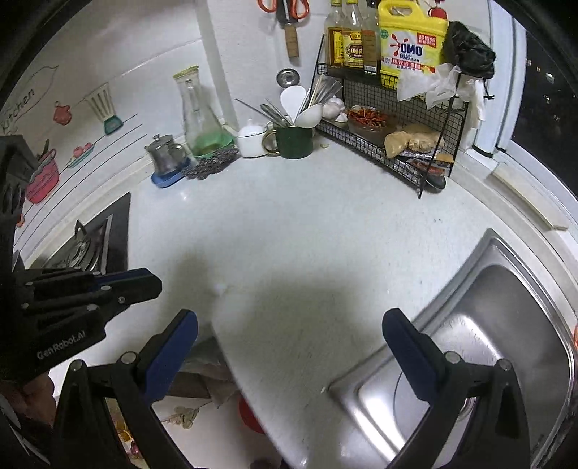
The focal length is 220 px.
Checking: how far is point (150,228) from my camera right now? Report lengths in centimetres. Point (150,228) sits about 39.5 cm away.
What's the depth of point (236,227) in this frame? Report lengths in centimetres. Estimated at 36.0 cm.
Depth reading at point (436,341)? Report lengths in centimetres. Estimated at 21.0 cm.
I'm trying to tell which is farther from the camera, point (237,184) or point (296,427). Point (237,184), I'd say.
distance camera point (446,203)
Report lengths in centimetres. 33.8 cm.
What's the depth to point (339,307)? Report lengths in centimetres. It's 25.7 cm away.
